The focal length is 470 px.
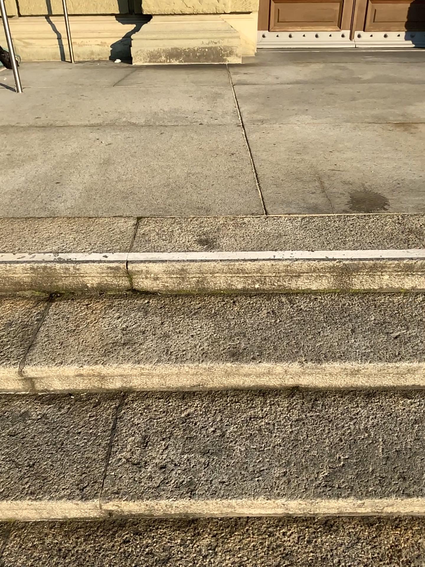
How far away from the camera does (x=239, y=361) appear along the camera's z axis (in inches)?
51.7

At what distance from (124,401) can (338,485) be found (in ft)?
2.02

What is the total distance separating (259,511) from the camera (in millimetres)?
1172

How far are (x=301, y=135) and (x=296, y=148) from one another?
0.89 feet

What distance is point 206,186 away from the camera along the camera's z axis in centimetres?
200

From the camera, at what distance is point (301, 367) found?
1310 mm

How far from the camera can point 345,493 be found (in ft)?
3.59

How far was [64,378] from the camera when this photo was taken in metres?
1.36

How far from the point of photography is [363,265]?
59.1 inches

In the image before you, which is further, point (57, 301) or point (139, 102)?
point (139, 102)

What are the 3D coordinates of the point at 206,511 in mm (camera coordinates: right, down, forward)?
(-14, 585, 1174)

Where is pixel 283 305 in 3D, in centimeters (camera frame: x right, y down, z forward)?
(23, 9, 149)

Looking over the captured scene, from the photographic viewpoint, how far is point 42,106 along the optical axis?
346 cm

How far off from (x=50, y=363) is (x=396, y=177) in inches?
63.7

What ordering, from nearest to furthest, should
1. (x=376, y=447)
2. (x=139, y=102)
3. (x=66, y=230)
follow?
(x=376, y=447), (x=66, y=230), (x=139, y=102)

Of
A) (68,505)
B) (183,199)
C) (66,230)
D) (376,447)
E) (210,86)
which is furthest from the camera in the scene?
(210,86)

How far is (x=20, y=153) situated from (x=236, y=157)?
114cm

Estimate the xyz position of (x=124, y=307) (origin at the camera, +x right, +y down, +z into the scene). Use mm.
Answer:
(-277, 96, 1485)

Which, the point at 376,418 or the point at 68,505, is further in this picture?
the point at 376,418

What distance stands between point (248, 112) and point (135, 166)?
1.27 m

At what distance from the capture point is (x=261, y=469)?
1.13 metres

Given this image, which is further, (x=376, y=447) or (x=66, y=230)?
(x=66, y=230)

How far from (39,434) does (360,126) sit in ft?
8.13
